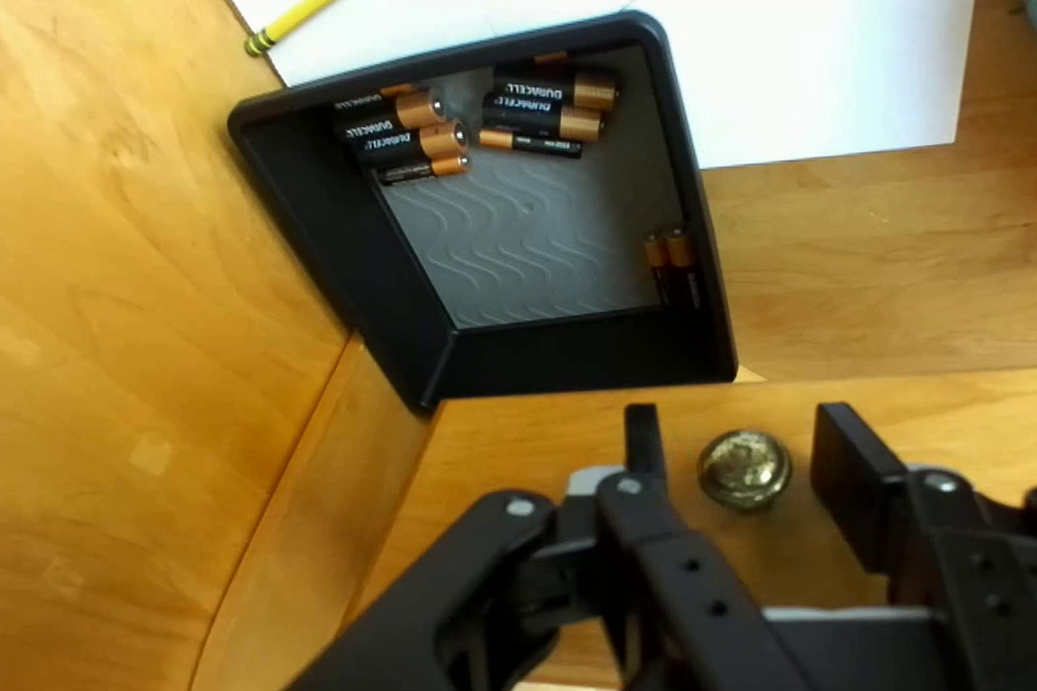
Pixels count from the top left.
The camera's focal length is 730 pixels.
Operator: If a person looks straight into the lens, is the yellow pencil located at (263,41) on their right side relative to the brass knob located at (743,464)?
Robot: yes
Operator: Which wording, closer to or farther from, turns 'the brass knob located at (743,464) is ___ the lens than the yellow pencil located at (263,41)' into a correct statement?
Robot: closer to
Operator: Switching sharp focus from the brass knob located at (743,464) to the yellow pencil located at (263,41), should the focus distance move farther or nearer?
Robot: farther
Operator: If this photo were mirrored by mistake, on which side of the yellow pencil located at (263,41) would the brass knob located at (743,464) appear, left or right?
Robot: left
